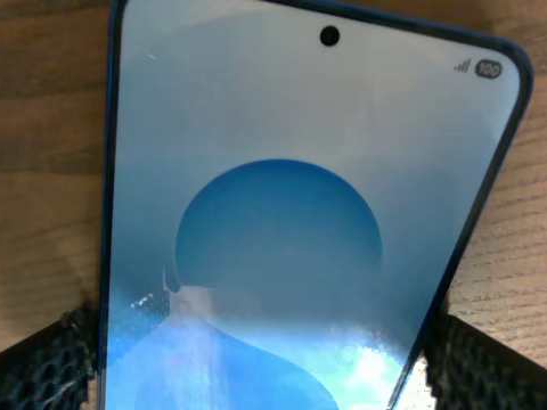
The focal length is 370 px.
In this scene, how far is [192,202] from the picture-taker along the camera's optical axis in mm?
73

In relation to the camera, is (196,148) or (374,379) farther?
(374,379)

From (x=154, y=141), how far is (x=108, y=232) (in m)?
0.022

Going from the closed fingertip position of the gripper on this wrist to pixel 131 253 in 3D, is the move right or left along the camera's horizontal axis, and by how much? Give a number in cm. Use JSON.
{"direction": "left", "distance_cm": 2.7}

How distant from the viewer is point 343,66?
6.4cm

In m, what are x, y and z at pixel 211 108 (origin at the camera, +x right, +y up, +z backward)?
(-0.011, 0.017, -0.066)

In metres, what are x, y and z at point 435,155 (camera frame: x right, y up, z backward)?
(0.030, 0.009, -0.070)

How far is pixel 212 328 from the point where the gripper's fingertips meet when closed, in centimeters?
1.7

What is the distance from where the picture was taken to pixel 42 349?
3.04 inches

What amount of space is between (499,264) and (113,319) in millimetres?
91

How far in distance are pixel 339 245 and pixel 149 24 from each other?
0.176 ft

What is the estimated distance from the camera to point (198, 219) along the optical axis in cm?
7.4

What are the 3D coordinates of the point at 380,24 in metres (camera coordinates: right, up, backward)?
(0.018, 0.030, -0.062)

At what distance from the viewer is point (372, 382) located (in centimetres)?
8.9

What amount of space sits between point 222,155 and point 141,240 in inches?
0.99

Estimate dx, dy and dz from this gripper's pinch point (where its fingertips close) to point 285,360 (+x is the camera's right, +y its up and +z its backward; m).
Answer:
(0.006, -0.003, 0.008)

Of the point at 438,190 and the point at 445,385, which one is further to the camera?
the point at 445,385

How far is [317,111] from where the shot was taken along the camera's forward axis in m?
0.066

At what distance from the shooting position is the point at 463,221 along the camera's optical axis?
7.5cm

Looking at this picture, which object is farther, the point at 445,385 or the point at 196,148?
the point at 445,385

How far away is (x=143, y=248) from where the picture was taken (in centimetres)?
7.7

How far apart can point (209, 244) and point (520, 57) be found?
2.77 inches

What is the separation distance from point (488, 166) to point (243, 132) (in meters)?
0.047

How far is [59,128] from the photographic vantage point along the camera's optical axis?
0.249ft
